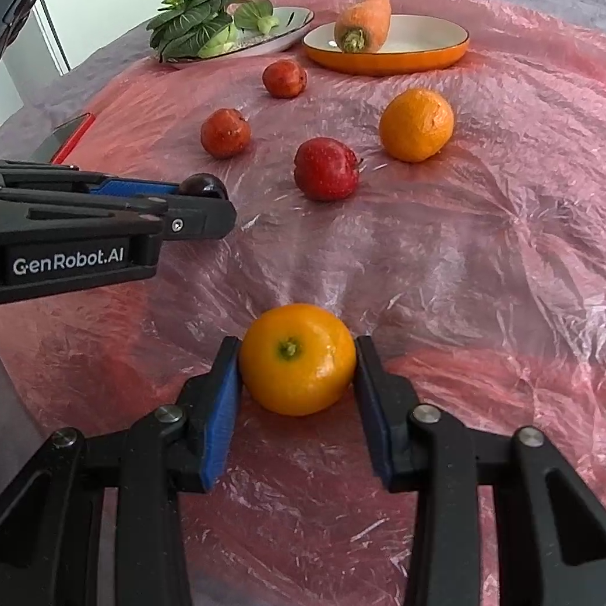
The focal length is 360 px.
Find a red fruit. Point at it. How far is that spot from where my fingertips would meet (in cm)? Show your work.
Where the fingertips would meet: at (299, 351), depth ≈ 12.9 cm
Red fruit: at (324, 162), depth ≈ 17.0 cm
Forward = object depth - fingertip depth = 17.0 - 12.9 = 4.1 cm
Right of the fingertips ≈ 1.3 cm
Down from the fingertips ≈ -8.0 cm
Straight-line distance = √(forward² + right² + down²) = √(4.1² + 1.3² + (-8.0)²) = 9.1 cm
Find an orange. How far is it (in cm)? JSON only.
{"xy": [295, 352], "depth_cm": 9.6}
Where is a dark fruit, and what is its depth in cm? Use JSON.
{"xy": [285, 78], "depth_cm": 24.8}
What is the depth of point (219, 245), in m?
0.167
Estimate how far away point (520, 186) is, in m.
0.154
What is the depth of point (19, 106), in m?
1.084
